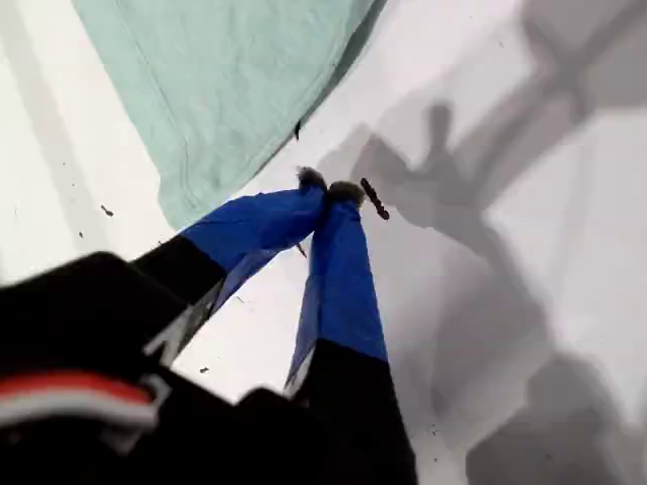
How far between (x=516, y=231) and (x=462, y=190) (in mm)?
19

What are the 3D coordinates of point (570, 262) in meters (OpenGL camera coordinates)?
(0.066, -0.005, -0.135)

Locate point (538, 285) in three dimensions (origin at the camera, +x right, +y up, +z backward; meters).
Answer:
(0.061, -0.012, -0.142)

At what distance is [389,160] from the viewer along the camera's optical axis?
0.157m

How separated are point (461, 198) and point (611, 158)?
1.53 inches

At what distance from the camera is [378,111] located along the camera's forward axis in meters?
0.155

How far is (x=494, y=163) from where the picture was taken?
0.458ft

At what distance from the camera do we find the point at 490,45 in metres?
0.132

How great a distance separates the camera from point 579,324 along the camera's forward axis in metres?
0.139

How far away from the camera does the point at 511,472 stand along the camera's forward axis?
164 mm

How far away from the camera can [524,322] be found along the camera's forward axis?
14.8 centimetres

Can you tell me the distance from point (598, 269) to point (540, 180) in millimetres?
28

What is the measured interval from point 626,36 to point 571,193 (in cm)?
3.8

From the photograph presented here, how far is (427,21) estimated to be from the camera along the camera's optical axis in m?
0.138

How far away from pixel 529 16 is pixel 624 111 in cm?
3.2

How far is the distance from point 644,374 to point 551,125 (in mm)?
70

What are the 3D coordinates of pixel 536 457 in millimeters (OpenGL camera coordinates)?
(67, -67, -157)

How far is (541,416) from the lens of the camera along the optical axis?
0.153 m
